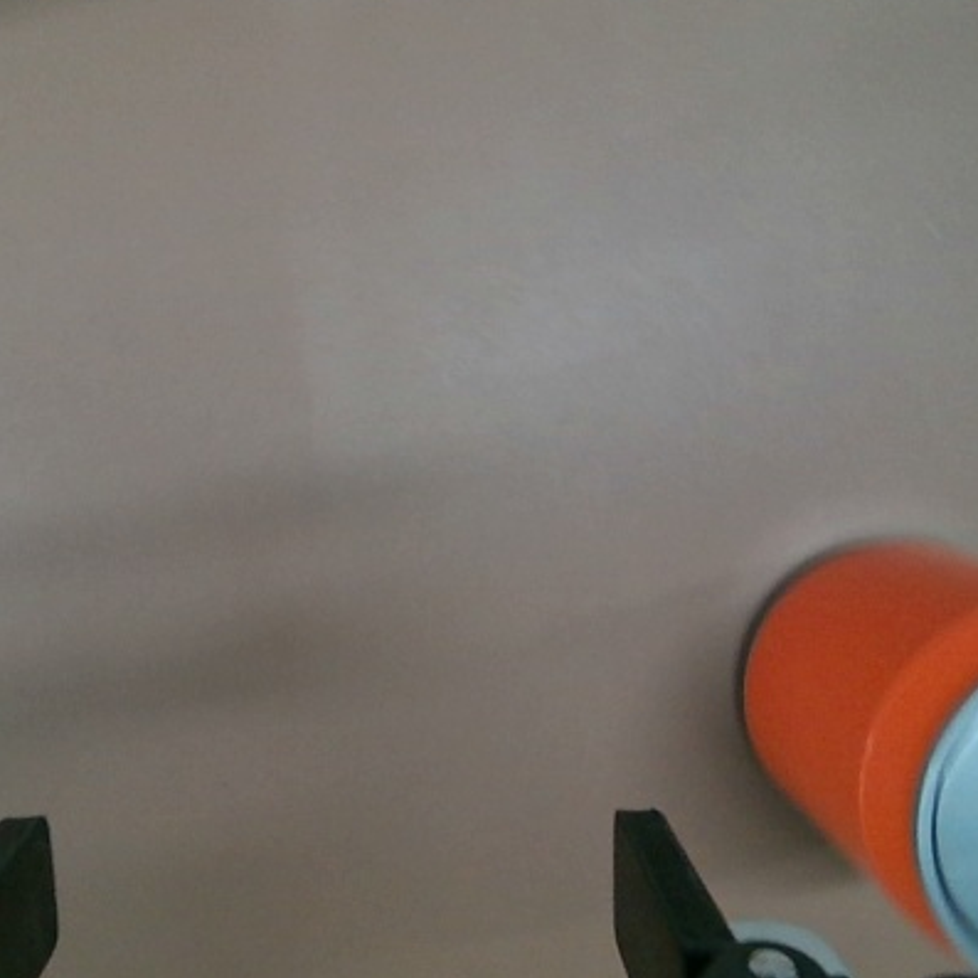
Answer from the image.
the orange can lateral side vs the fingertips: Right
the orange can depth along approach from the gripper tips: 22.2cm
